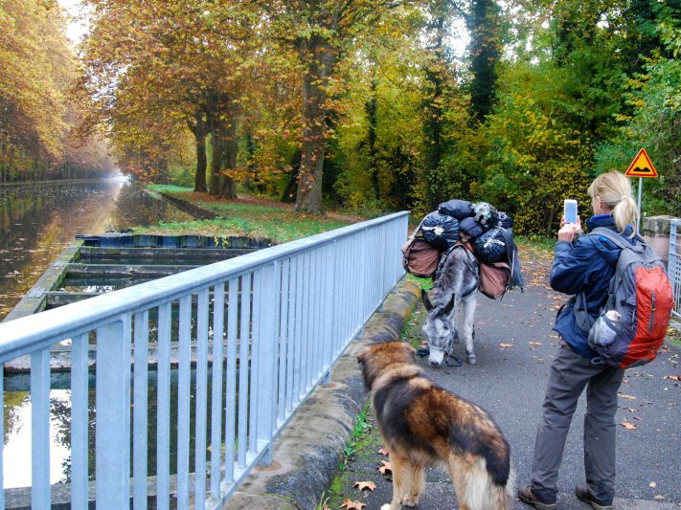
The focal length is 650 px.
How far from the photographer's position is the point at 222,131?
120ft

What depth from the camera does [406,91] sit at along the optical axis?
30501mm

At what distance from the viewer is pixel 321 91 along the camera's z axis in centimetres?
2401

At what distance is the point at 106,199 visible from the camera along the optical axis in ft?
170

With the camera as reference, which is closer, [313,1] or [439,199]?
[313,1]

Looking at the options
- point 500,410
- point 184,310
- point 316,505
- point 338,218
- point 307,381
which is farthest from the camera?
point 338,218

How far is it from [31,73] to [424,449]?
39492mm

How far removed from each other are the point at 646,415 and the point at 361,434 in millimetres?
2568

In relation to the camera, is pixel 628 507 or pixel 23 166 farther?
pixel 23 166

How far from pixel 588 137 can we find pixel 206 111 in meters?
19.4

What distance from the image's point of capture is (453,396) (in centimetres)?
328

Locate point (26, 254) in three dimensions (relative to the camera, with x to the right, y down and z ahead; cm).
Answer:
(-814, -3, 1683)

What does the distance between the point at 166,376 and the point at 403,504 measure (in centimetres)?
194

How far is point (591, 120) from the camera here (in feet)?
77.0

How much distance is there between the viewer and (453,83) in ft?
81.6

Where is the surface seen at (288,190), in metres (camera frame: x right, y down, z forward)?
(-3.27, -4.05, 41.11)

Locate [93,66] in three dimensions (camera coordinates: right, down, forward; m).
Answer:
(-8.34, -6.37, 21.93)

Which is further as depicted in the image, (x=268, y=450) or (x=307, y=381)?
(x=307, y=381)

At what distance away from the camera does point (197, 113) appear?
35148 millimetres

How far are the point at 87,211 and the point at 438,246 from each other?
1227 inches

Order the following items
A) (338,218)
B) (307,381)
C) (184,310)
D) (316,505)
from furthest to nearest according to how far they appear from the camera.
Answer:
(338,218) → (307,381) → (316,505) → (184,310)

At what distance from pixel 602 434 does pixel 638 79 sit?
1857cm

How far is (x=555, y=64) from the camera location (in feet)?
81.6
